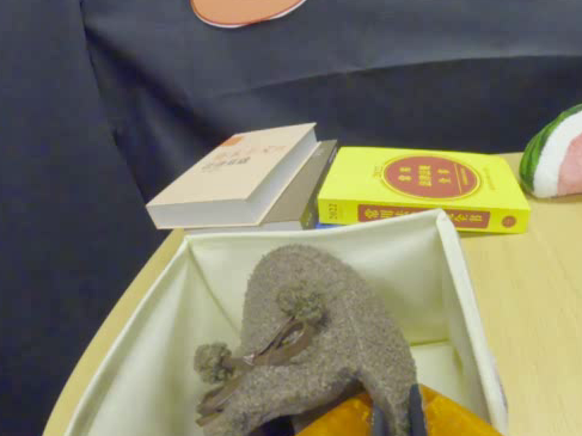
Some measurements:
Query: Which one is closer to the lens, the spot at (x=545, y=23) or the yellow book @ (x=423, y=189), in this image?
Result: The yellow book @ (x=423, y=189).
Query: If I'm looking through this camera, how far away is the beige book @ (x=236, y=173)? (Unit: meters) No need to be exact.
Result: 0.49m.
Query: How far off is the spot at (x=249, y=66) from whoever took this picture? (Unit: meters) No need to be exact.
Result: 0.75m.
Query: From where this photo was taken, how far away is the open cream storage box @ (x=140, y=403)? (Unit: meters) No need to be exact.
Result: 0.19m.
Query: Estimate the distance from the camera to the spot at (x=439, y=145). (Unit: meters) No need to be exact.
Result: 0.74m.
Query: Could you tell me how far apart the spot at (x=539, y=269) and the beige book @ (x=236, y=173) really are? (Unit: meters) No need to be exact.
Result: 0.38m.
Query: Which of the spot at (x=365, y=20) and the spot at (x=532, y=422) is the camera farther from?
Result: The spot at (x=365, y=20).
